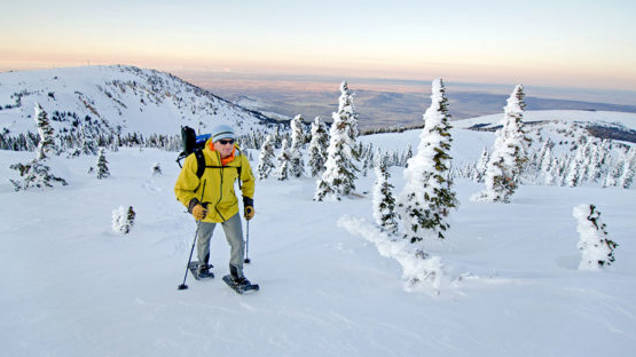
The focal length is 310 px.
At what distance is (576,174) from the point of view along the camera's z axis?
7441cm

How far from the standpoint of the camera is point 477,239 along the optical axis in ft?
41.5

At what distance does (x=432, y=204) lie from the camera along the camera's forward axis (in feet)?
44.1

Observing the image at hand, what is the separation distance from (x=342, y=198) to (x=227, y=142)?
24922 mm

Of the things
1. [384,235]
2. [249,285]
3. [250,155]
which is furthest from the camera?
[250,155]

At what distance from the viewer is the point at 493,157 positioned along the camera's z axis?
2801 cm

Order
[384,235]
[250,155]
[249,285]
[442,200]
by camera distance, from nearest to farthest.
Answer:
[249,285]
[384,235]
[442,200]
[250,155]

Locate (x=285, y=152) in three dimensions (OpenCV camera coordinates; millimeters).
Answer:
(-4707, -3757, 44980)

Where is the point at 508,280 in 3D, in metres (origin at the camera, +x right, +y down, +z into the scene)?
(3.27, 1.76, 5.33)

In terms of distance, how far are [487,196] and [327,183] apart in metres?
14.4

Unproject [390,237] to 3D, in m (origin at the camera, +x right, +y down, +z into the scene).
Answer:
(2.00, 1.64, 8.60)

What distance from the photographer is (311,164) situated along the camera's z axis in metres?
45.1

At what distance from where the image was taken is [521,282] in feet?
17.4

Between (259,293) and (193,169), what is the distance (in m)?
2.30

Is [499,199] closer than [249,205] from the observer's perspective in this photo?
No

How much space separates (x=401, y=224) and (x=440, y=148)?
4.30 meters

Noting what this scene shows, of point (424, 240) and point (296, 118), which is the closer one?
point (424, 240)

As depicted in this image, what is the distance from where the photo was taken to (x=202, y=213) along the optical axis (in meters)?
4.70

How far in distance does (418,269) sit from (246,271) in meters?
3.37

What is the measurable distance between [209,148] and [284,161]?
40.4 metres

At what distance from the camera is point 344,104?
2956cm

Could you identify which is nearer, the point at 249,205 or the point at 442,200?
the point at 249,205

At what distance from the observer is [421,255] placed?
561cm
